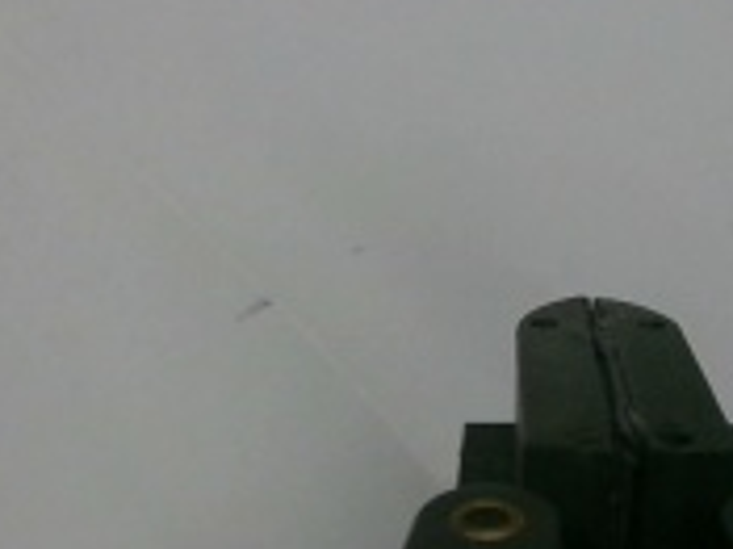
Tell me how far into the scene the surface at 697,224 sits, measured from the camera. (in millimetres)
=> Estimated at 153 millimetres.
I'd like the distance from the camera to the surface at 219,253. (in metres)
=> 0.156 metres.
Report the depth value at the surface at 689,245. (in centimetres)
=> I'd estimate 15.1 centimetres.
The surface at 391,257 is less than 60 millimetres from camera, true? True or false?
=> False
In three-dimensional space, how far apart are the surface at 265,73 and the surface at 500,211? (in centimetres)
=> The distance is about 5.2 centimetres.
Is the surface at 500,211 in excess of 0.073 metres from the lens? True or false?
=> True
